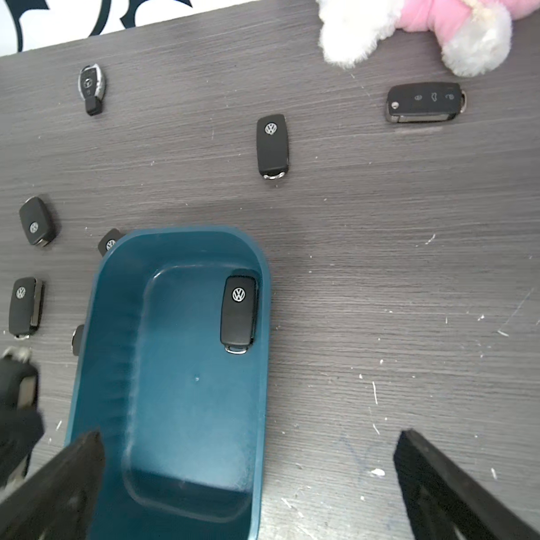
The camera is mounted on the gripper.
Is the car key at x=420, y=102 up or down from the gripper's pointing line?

It's up in the gripper's frame.

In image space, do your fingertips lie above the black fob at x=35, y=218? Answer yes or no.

No.

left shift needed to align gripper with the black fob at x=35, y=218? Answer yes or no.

Yes

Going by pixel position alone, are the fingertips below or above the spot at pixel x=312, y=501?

The fingertips appear above the spot at pixel x=312, y=501 in the image.

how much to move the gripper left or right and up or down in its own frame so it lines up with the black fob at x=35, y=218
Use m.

Move 0.295 meters left and 0.031 meters down.

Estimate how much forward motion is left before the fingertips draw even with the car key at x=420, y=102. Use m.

0.268 meters or so.

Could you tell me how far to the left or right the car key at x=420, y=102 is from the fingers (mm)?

Probably 153 millimeters right.

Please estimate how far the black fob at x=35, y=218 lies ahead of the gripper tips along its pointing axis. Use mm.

It's 318 millimeters.

